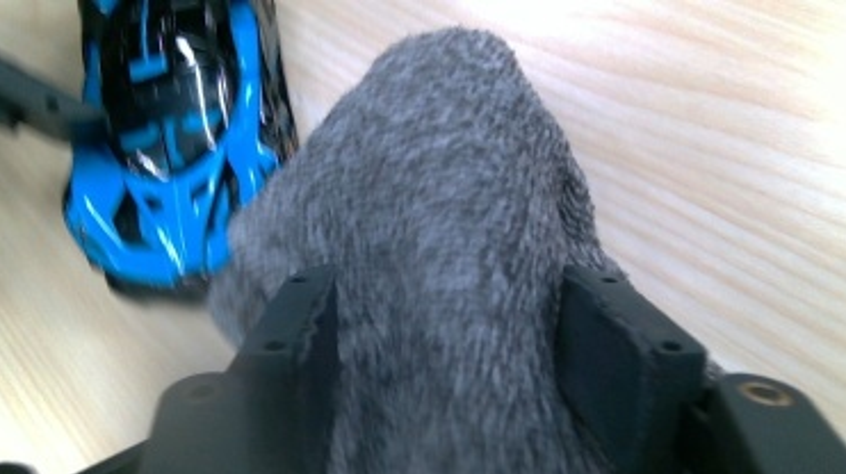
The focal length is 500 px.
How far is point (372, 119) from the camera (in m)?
0.10
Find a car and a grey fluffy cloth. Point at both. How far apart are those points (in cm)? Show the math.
Car: pixel (185, 90), depth: about 15.1 cm
Grey fluffy cloth: pixel (427, 197), depth: about 9.5 cm
Gap in the image plane: about 8.3 cm
Depth gap = 15.1 - 9.5 = 5.6 cm
Total distance = sqrt(gap in the image plane^2 + depth gap^2) = sqrt(8.3^2 + 5.6^2) = 10.0 cm
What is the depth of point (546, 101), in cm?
16.0
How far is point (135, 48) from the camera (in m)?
0.16
